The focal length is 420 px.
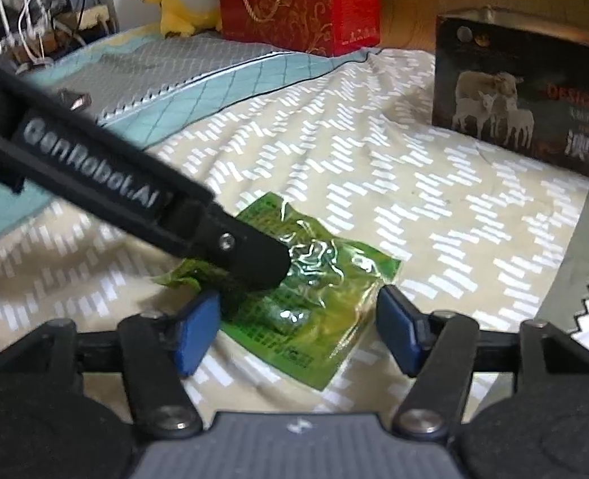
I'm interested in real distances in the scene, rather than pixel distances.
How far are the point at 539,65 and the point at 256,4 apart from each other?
368mm

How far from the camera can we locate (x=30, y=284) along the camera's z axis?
0.175 metres

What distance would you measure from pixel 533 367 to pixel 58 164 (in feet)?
0.365

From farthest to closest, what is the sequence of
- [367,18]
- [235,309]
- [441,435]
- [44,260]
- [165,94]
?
[367,18] > [165,94] > [44,260] > [235,309] > [441,435]

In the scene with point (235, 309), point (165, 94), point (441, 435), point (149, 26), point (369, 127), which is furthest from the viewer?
point (149, 26)

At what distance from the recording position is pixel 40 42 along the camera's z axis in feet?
1.978

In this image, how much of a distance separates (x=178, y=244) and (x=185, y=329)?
0.024 metres

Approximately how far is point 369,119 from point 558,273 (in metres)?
0.172

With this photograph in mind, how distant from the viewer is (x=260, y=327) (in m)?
0.145

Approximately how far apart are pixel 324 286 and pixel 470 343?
0.227 ft

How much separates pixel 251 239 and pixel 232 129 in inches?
6.82

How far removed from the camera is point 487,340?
8.9 cm

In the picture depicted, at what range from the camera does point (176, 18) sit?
0.522m

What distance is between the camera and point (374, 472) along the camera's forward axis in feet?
0.157

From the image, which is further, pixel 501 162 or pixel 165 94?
pixel 165 94

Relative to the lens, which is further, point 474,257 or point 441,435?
point 474,257

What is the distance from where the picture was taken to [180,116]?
0.310m

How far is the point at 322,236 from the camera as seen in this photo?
0.505 ft

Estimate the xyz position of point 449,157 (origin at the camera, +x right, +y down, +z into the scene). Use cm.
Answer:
(9.1, -4.7, 23.2)

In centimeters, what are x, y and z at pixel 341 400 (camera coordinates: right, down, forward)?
(1.5, 5.1, 12.6)

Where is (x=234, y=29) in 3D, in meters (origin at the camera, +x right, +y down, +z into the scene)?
(-0.080, -0.272, 0.494)

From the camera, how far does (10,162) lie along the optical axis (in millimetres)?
77

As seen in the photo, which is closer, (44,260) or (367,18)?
(44,260)
